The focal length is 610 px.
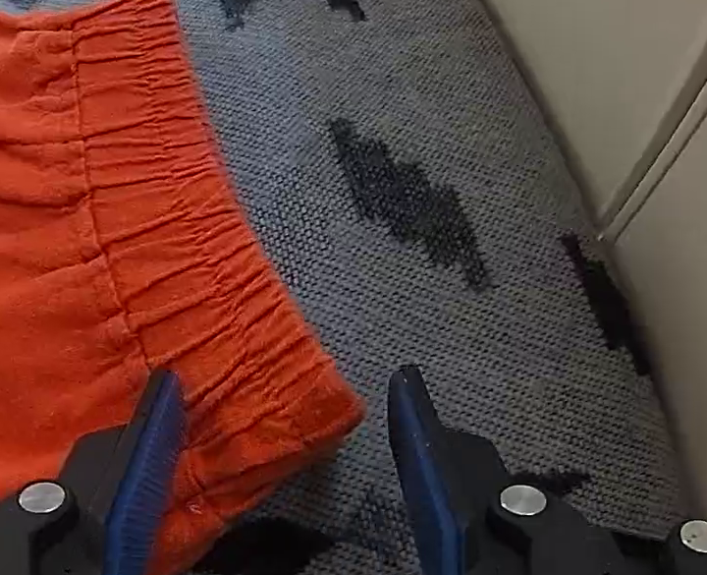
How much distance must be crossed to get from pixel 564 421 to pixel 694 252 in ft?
0.19

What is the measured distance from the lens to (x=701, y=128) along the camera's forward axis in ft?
0.43

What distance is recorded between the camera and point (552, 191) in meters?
0.19

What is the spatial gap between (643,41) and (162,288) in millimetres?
145

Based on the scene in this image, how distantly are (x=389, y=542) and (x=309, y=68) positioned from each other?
0.530 ft

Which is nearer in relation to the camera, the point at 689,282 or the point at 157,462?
the point at 157,462

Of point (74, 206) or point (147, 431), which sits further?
point (74, 206)

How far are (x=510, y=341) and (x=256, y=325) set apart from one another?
7.4cm

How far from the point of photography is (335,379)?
0.442 feet

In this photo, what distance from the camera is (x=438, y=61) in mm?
216

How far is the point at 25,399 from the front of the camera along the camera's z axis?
13.2cm

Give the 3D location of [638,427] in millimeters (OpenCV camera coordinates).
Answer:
(84, 42, 160)

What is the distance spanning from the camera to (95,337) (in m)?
0.14

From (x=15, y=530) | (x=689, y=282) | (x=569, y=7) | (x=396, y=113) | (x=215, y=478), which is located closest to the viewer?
(x=15, y=530)

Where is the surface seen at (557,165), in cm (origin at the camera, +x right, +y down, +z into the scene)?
(7.1, -4.1, 19.9)

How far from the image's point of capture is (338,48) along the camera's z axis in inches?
8.64

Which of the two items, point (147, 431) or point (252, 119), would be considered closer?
point (147, 431)

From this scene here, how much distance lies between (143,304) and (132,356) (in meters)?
0.01

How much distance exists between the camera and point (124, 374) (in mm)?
135

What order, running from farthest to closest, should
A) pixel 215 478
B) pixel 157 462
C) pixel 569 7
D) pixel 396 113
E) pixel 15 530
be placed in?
pixel 396 113 > pixel 569 7 > pixel 215 478 > pixel 157 462 > pixel 15 530

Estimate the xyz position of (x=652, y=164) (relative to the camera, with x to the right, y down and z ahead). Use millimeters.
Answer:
(87, -33, 157)

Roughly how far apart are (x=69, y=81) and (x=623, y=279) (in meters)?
0.19

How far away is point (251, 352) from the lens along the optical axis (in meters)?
0.14
